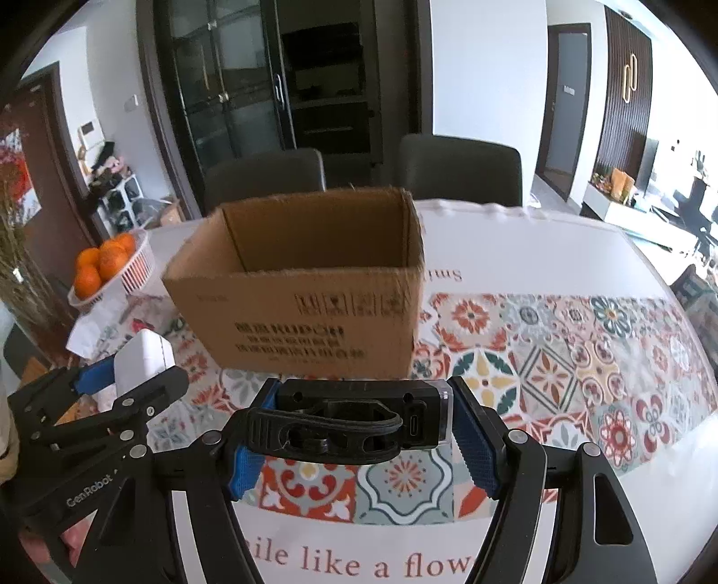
The tablecloth at pixel column 561, row 360 is at a depth of 283 mm.
The scene depth at pixel column 559, row 245 is 448 mm.
The scene depth at pixel column 338, row 170 is 2567 mm.
The camera's distance to pixel column 404, row 113 is greater than its distance to pixel column 475, row 339 by 895 mm.
